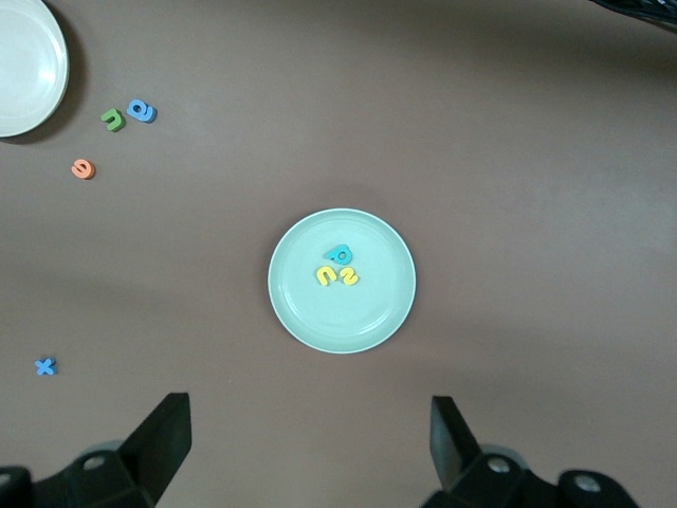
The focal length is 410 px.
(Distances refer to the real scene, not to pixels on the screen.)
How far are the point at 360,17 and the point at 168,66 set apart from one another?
263 millimetres

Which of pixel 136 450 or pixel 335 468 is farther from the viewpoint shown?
pixel 335 468

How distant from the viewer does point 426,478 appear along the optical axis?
60.4cm

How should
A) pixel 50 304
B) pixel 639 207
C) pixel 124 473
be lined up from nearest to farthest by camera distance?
pixel 124 473 < pixel 639 207 < pixel 50 304

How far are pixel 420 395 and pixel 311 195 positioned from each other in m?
0.325

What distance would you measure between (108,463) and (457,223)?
1.687ft

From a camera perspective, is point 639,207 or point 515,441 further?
point 515,441

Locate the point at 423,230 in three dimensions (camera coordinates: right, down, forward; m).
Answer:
(0.113, -0.035, 0.564)

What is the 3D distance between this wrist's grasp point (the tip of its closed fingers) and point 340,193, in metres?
0.423

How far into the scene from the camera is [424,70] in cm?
53.8

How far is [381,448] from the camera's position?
1.970 feet

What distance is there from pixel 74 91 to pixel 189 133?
6.57 inches

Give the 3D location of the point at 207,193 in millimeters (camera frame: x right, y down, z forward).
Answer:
(-184, -87, 566)

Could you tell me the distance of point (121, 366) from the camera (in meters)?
0.599

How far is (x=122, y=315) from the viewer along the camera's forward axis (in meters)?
0.590

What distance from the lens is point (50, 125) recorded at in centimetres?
55.8

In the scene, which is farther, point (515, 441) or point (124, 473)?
point (515, 441)

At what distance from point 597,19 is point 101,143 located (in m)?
0.679

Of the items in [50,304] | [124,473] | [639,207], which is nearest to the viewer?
[124,473]

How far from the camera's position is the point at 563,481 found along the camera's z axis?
0.324ft

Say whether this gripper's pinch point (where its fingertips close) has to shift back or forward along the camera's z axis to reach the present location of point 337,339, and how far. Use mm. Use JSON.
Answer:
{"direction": "forward", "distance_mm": 409}

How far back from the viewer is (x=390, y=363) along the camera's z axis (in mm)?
586

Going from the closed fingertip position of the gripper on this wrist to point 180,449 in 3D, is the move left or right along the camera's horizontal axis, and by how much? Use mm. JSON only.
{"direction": "left", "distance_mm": 45}

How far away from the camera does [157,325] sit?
1.937 feet

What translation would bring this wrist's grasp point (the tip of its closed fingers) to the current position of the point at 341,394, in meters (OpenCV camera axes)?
(0.011, 0.141, 0.430)

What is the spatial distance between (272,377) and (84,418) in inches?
11.64

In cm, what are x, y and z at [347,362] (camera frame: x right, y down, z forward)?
(0.9, 15.3, 58.8)
